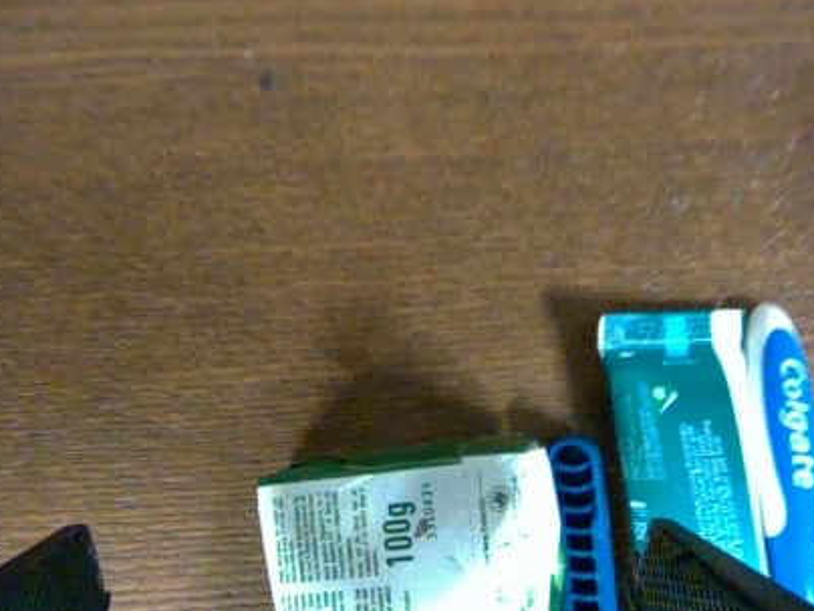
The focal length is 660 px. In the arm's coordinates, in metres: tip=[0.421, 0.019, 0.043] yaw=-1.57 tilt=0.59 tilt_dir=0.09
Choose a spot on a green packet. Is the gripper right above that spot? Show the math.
Green packet: pixel (410, 535)
Going straight down, the gripper lands at: (375, 529)
Error right in the image ≈ 0.007 m
Error up in the image ≈ -0.001 m
Image right, in the arm's axes = (cos(yaw), sin(yaw)) = (cos(-1.57), sin(-1.57)) = (0.001, -1.000)
Image up, in the arm's axes = (-sin(yaw), cos(yaw)) = (1.000, 0.001)
Move = error right × image right + error up × image up = 0.007 × (0.001, -1.000) + (-0.001) × (1.000, 0.001) = (-0.001, -0.007) m
Goal = tip + move = (0.421, 0.019) + (-0.001, -0.007) = (0.420, 0.012) m
Distance to move = √((-0.001)² + (-0.007)²) = 0.007 m
Lined up (within 0.02 m)? 0.007 < 0.02, so yes
